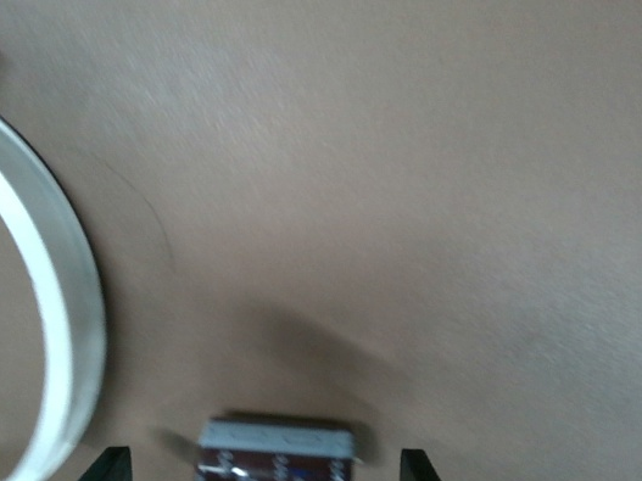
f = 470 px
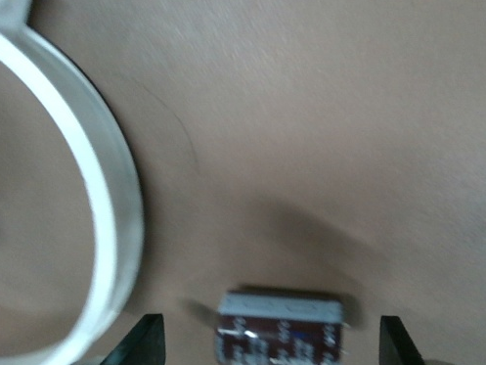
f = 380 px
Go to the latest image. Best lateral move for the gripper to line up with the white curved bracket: left.
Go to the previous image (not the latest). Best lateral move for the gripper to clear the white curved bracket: right.
